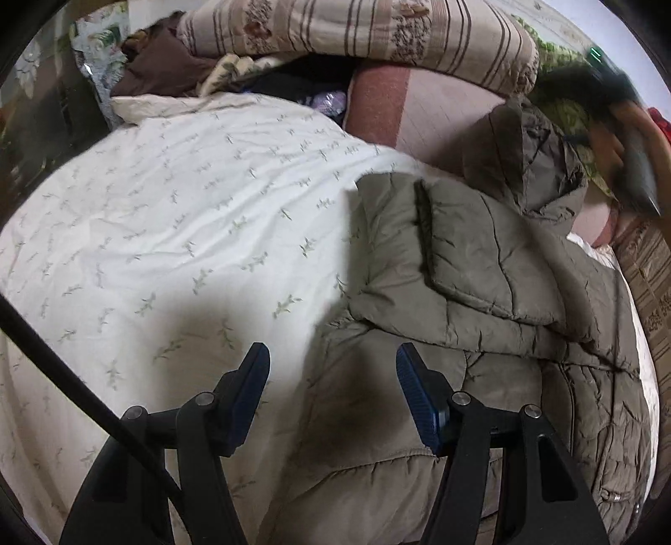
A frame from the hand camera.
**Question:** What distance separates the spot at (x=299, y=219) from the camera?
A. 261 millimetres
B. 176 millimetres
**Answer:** A

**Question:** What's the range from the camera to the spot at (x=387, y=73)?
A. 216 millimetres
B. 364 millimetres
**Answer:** B

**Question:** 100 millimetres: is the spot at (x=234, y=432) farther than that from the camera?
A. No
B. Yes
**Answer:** A

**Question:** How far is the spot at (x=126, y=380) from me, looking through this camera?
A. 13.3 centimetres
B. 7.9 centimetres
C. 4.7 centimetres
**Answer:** A

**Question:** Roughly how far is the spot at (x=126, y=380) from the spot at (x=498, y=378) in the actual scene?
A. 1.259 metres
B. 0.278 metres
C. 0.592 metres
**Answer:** B

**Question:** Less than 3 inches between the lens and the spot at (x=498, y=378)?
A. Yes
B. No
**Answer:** B

